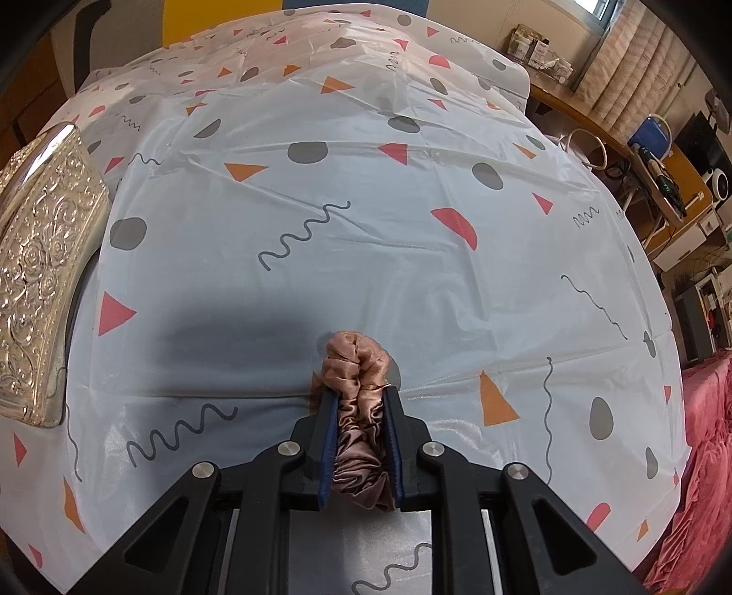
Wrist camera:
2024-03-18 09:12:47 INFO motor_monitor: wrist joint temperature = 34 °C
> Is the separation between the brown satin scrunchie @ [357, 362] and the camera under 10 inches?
yep
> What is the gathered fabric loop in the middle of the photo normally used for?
Tying back hair
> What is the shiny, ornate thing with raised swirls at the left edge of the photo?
It is a metallic-looking object with an embossed scroll pattern, but only part of it is in view, so it's hard to say exactly what it is.
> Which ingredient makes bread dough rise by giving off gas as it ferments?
Yeast
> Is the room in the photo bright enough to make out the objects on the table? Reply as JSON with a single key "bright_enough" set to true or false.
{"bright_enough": true}
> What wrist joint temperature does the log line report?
The log line reports a wrist joint temperature of 34 °C.
